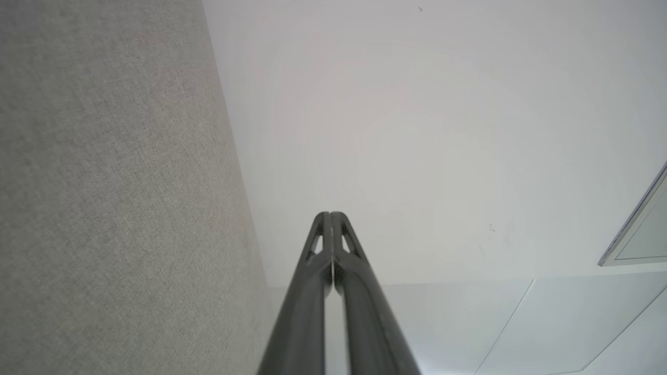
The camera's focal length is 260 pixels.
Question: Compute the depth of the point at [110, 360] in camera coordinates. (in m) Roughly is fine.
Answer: 0.17 m.

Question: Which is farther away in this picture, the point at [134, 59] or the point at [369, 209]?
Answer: The point at [369, 209].

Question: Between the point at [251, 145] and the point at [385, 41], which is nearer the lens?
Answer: The point at [385, 41].

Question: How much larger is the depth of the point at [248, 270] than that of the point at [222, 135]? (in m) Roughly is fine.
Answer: 0.08 m.

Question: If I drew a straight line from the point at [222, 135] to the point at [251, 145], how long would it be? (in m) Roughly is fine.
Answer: 0.26 m.

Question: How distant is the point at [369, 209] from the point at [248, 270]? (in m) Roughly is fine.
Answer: 0.38 m.

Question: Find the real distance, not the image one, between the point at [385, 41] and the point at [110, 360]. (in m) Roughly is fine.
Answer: 0.57 m.

